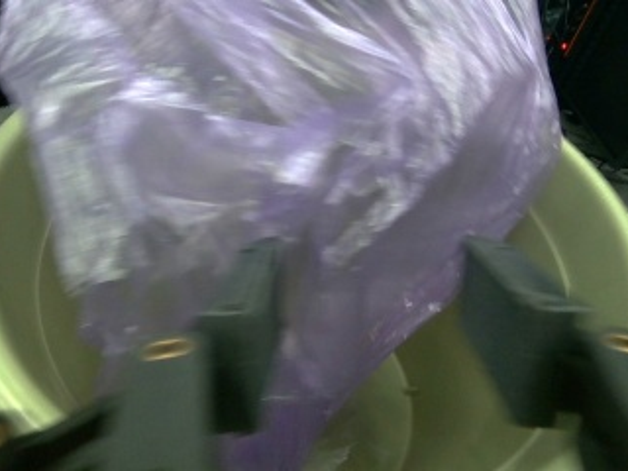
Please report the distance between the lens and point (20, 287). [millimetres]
Around 129 mm

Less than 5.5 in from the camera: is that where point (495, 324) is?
Yes

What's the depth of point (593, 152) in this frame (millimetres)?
Around 1712 mm

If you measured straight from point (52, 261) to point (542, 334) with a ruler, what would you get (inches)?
Around 5.8 in

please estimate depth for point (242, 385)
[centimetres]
Around 7.1 cm

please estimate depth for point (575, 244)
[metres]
Around 0.165 m

